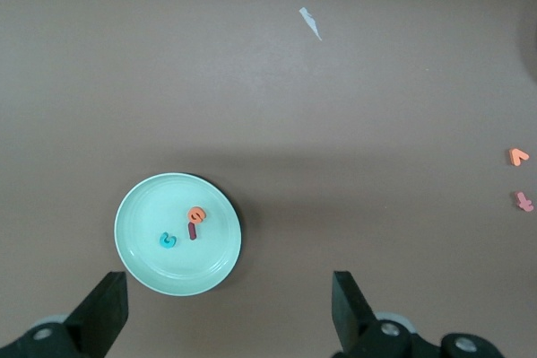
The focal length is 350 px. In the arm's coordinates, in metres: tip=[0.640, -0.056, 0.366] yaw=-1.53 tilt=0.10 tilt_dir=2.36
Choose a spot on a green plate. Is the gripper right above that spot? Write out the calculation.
Green plate: at (189, 268)
Where the gripper would land: (264, 150)
Offset right in the picture ≈ -0.122 m
Offset up in the picture ≈ -0.189 m
Picture right, in the arm's axes = (cos(yaw), sin(yaw)) = (cos(-1.53), sin(-1.53)) = (0.041, -0.999)
Picture up, in the arm's axes = (-sin(yaw), cos(yaw)) = (0.999, 0.041)
Move = offset right * picture right + offset up * picture up = -0.122 * (0.041, -0.999) + (-0.189) * (0.999, 0.041) = (-0.194, 0.114) m
New position = tip + move = (0.640, -0.056) + (-0.194, 0.114) = (0.446, 0.058) m
Distance to move = sqrt((-0.194)^2 + 0.114^2) = 0.225 m
Lined up (within 0.02 m)? 0.225 >= 0.02, so no
